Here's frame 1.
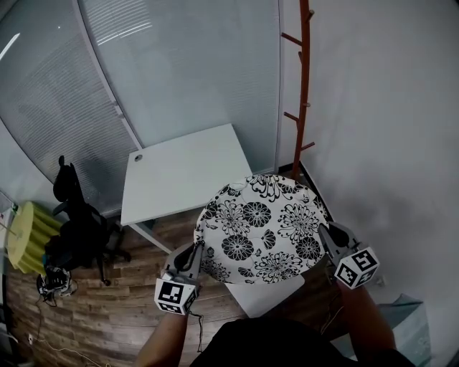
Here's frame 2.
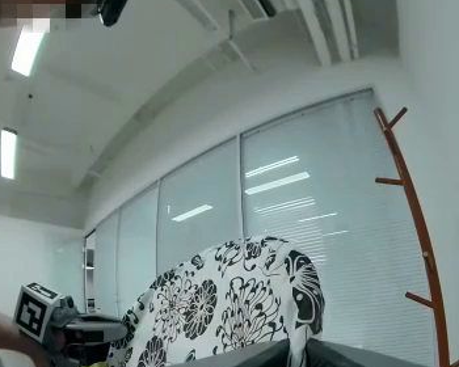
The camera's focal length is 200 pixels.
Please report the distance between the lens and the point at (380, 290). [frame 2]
0.69 meters.
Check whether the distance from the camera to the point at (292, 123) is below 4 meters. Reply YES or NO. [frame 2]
YES.
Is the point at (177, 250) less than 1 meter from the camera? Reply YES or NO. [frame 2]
NO.
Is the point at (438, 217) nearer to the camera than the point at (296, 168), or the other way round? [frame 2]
The point at (438, 217).
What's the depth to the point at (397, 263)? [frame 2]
0.69 meters.
